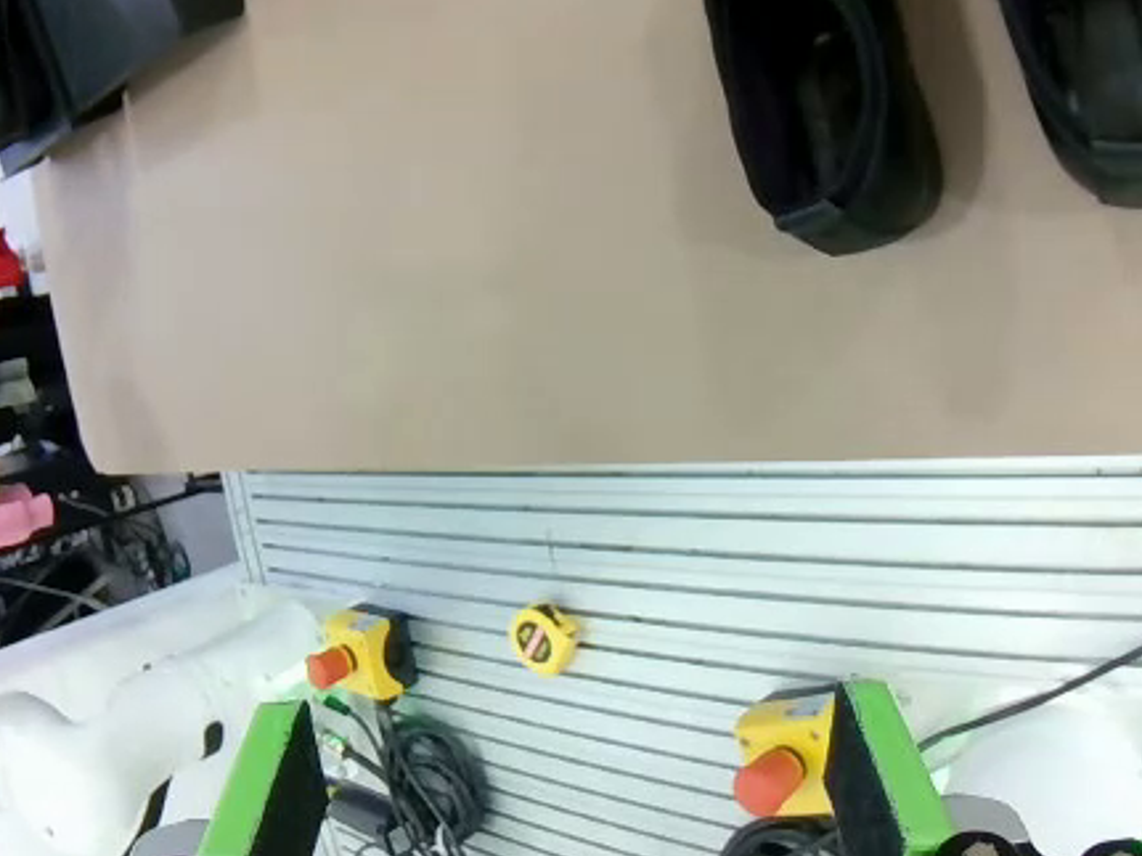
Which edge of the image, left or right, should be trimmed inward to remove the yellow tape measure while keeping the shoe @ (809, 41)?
left

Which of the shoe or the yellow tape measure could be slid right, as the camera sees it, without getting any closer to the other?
the shoe

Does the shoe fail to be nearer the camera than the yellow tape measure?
no

